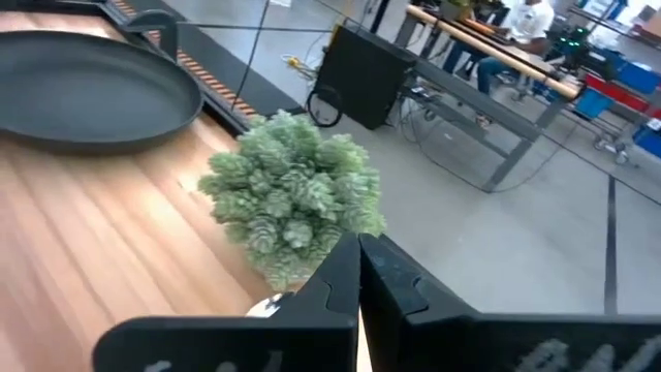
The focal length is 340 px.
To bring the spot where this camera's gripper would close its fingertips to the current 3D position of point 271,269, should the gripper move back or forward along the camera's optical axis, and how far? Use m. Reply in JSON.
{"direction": "forward", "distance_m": 0.129}

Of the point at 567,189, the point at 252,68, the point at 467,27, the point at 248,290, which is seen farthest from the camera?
the point at 567,189

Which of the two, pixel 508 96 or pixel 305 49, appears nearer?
pixel 508 96

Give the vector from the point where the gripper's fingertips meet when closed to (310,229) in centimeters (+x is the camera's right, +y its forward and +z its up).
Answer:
(-2.3, 12.9, -1.2)

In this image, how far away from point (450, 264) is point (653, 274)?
1881 mm

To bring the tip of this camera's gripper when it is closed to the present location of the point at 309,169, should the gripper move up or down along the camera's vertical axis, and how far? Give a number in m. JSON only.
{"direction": "up", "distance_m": 0.032}

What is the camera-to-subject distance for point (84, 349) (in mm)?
222

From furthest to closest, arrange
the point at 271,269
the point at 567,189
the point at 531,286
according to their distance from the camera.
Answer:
1. the point at 567,189
2. the point at 531,286
3. the point at 271,269

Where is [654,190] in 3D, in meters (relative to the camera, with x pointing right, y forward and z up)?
(3.823, 3.877, -0.042)

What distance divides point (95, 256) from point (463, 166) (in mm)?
2698

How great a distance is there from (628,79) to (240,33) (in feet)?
12.747

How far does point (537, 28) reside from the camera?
233.9 centimetres

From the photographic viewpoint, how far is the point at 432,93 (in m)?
2.804

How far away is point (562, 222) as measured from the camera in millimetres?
2534

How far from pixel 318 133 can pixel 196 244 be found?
15.7cm

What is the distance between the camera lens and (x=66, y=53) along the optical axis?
0.437m

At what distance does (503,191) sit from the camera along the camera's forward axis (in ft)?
8.465

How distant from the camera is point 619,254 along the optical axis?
2.466 meters

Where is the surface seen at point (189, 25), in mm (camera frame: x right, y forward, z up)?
(-1185, 2835, 1383)

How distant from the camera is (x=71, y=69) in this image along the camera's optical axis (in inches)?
17.01

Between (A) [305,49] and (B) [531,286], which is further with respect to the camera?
(A) [305,49]

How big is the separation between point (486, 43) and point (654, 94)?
257.2cm

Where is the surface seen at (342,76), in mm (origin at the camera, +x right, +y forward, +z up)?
(102, 2393, 789)

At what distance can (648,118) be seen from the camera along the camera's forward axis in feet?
11.433

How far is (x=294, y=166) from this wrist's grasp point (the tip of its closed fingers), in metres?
0.153

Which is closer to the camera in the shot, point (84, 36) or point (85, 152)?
point (85, 152)

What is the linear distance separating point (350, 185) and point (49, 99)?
1.250ft
